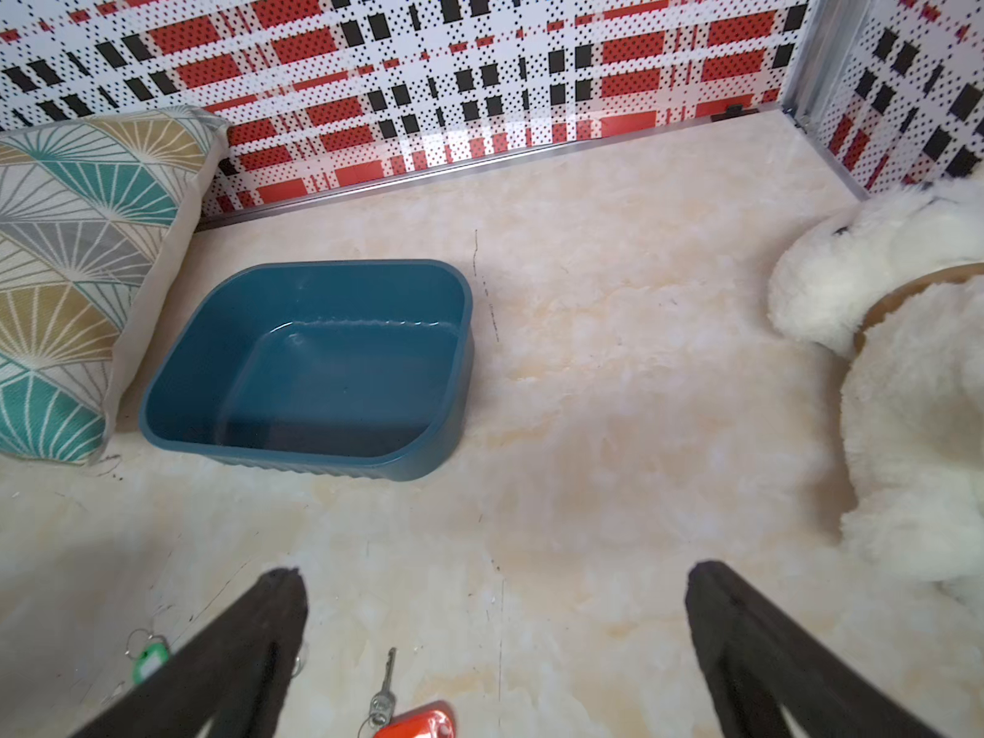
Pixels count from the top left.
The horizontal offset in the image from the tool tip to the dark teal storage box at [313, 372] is 17 cm to the left.
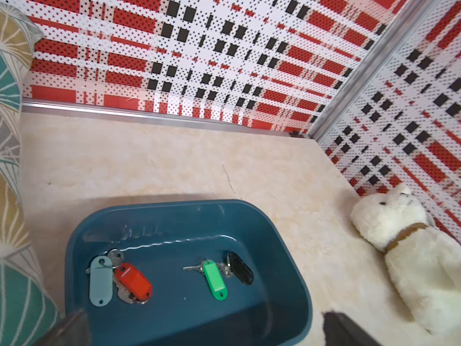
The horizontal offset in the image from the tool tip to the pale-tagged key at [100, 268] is 11 cm to the left.
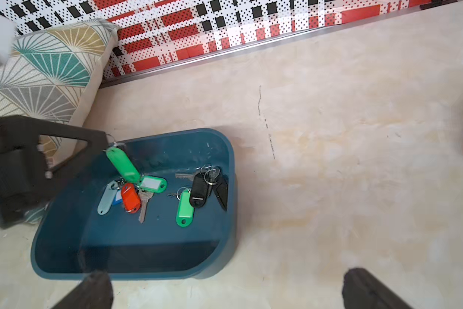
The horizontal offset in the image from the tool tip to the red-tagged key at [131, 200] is 14 cm to the left.
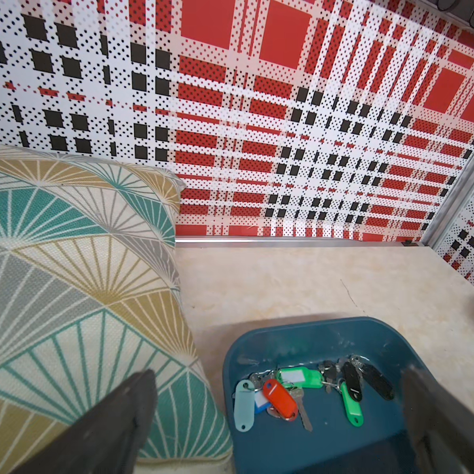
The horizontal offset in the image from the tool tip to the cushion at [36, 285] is 17 cm to the left.
